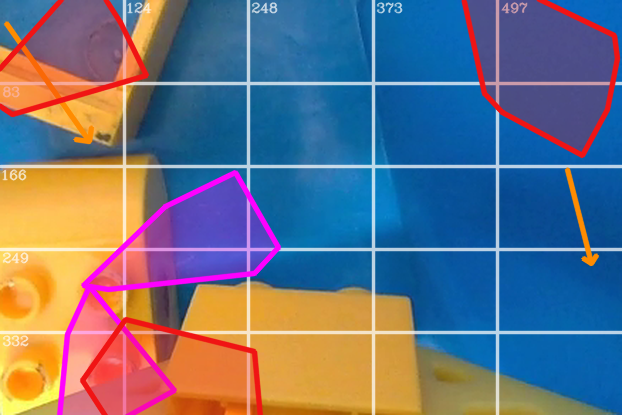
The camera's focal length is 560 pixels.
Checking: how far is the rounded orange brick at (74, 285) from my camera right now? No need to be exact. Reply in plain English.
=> 107 mm from the camera.
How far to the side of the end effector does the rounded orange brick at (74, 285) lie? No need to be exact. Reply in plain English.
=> Maybe 43 mm left.
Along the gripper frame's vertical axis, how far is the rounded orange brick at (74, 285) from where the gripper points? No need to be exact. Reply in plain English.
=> Just 6 mm up.
